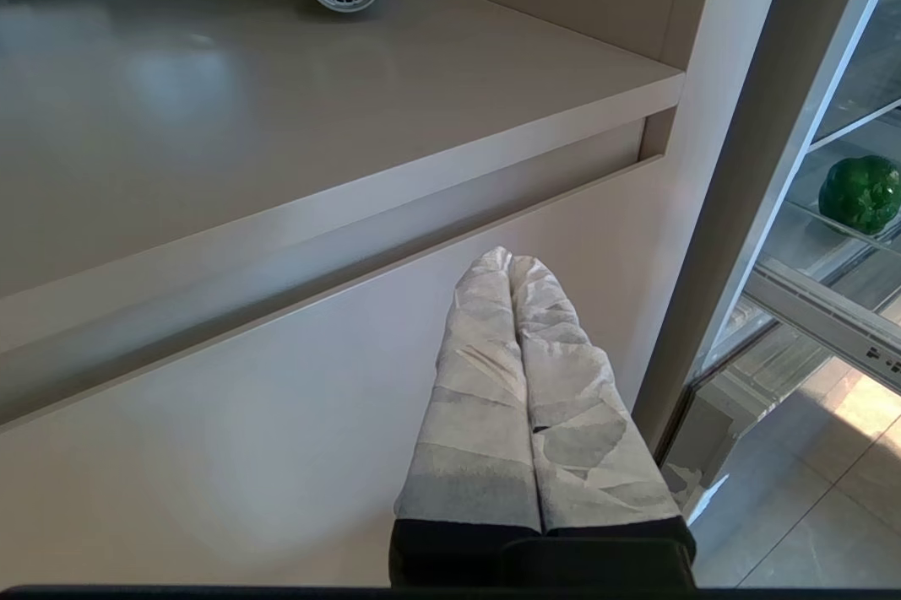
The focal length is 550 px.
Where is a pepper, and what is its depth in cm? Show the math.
Position in the image: (860, 194)
Edge pixels: (847, 226), (879, 156)
Span in pixels = √((879 - 847)² + (226 - 156)²) = 77 px
Real span ≈ 8.4 cm
Depth = focal length · real span / span in pixels = 550 · 8.4 / 77 = 60.0 cm
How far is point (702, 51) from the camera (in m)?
0.283
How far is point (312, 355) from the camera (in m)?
0.237
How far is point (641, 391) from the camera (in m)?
0.583
